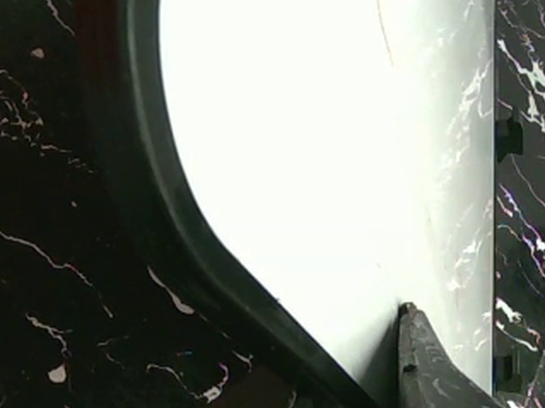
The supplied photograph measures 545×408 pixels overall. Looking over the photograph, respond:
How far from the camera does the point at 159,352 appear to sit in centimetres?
25.9

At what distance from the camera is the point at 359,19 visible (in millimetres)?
126

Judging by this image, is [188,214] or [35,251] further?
[35,251]

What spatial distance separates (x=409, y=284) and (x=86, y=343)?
5.45 inches

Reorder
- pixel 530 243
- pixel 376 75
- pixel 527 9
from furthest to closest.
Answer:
pixel 527 9
pixel 530 243
pixel 376 75

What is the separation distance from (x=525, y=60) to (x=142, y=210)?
47.3cm

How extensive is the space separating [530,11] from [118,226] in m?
0.39

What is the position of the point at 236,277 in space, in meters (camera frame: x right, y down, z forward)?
(-0.004, 0.008, 0.074)

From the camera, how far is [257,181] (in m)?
0.08

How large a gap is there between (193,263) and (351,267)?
0.05 m

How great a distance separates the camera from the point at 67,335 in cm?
24.4

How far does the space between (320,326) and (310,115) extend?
0.102 feet

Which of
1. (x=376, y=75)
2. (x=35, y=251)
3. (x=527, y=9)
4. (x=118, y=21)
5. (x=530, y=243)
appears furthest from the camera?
(x=527, y=9)

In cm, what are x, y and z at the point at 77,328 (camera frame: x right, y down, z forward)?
(-6.9, 4.5, 24.7)

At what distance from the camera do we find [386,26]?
5.81 inches

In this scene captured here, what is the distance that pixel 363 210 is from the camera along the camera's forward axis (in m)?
0.12

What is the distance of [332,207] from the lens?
0.348 feet

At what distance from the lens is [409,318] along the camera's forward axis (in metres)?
0.14

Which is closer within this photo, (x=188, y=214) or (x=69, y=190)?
(x=188, y=214)

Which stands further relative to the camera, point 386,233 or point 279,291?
point 386,233

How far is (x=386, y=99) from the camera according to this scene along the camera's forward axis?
0.15 meters

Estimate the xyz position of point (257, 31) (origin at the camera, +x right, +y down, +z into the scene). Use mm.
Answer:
(-2, -21, 82)

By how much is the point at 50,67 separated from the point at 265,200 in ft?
0.73
